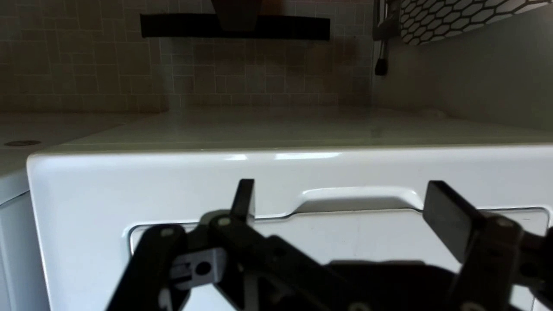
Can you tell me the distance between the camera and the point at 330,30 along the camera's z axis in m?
1.215

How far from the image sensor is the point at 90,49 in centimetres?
114.7

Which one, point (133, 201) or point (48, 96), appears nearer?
point (133, 201)

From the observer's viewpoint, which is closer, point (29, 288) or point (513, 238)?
point (513, 238)

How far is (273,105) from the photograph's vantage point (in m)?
1.264

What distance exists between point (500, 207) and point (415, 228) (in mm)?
108

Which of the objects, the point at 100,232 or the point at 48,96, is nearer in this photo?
the point at 100,232

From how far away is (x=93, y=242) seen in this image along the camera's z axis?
0.341 meters

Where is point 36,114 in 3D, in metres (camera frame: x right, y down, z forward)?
(-0.882, -0.152, 1.153)

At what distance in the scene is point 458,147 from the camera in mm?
359

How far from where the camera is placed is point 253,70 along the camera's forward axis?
48.27 inches

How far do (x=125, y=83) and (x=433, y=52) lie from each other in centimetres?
103.8

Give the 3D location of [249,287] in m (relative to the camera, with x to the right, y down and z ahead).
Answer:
(-0.009, 0.040, 0.097)

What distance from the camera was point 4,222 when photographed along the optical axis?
35.2 cm

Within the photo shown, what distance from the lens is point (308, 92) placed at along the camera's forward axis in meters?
1.268

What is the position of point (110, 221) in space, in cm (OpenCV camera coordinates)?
(-17.8, 6.9, 33.7)

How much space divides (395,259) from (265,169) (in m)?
0.193

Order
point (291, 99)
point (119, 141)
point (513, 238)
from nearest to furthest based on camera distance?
1. point (513, 238)
2. point (119, 141)
3. point (291, 99)

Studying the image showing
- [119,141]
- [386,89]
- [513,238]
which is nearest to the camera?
[513,238]

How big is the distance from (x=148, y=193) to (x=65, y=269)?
12.9 centimetres

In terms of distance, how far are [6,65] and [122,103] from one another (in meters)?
0.411

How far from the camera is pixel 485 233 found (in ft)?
0.350

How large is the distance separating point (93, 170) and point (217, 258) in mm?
265
